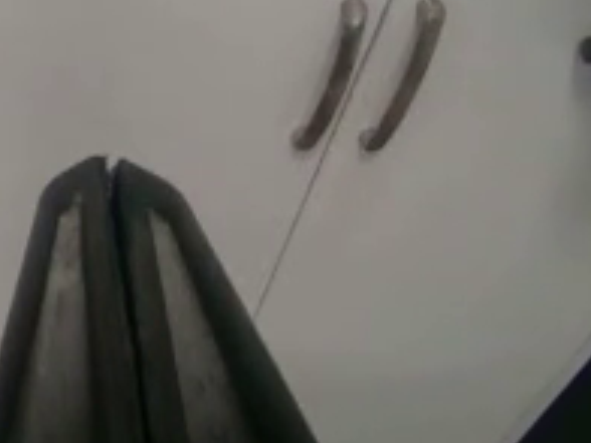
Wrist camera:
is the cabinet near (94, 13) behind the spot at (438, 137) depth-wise No
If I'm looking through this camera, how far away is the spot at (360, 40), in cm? 47.8 centimetres
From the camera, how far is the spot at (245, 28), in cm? 46.3 centimetres
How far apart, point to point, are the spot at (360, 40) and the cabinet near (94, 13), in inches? 4.9 inches
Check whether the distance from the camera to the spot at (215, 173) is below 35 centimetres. No
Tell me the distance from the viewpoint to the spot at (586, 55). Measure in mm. 534 millimetres
